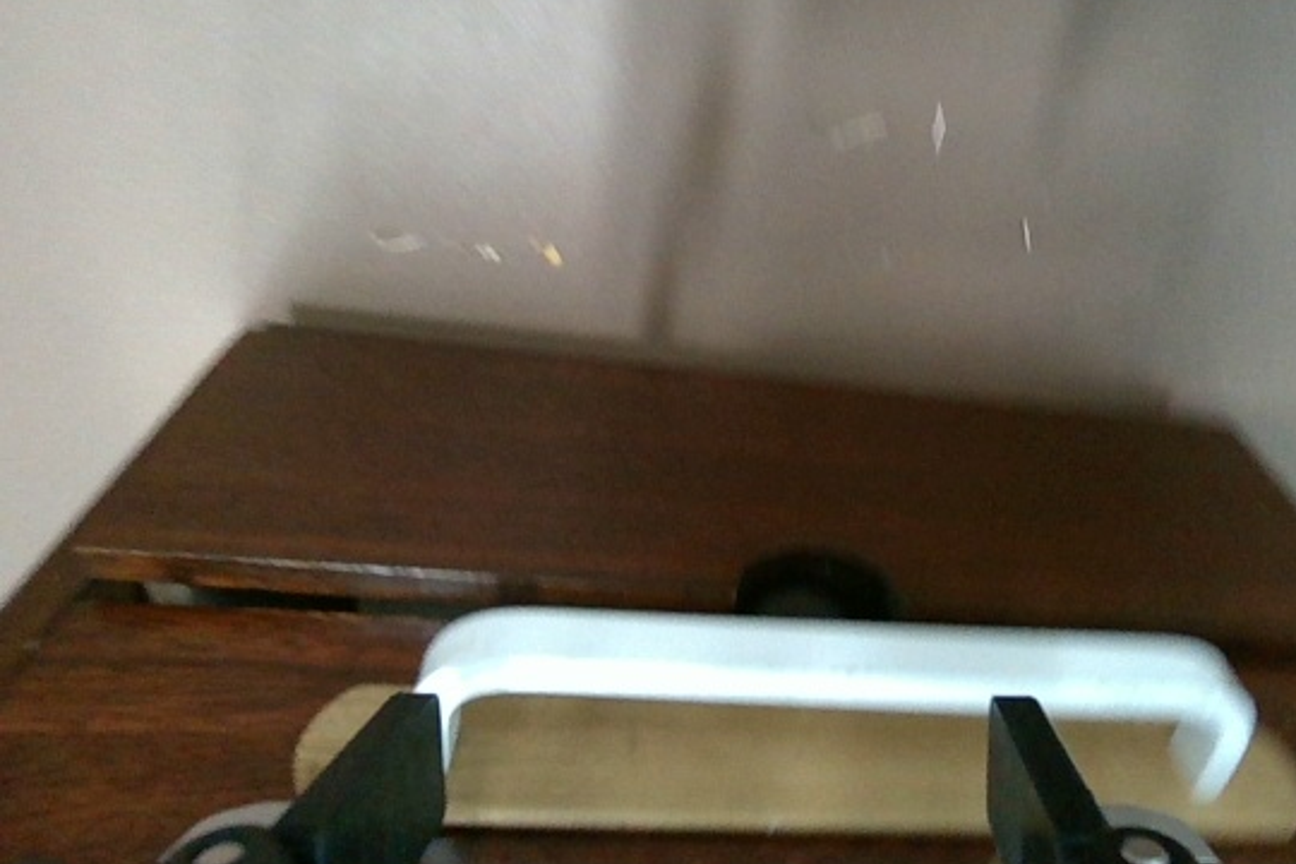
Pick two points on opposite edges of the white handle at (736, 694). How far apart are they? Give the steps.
Real size ≈ 16.0 cm
Edge pixels: (421, 680), (1253, 719)
Size in the image = sqrt((1253 - 421)^2 + (719 - 680)^2) = 833 px
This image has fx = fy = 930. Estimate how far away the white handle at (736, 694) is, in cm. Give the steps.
Distance from the camera = focal length * real size / size in the image = 930 * 16.0 / 833 = 17.9 cm
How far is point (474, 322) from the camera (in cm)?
29.9
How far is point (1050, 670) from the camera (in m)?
0.177
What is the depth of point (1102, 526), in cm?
26.7
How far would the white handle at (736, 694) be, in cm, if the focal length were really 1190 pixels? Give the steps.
Distance from the camera = focal length * real size / size in the image = 1190 * 16.0 / 833 = 22.9 cm
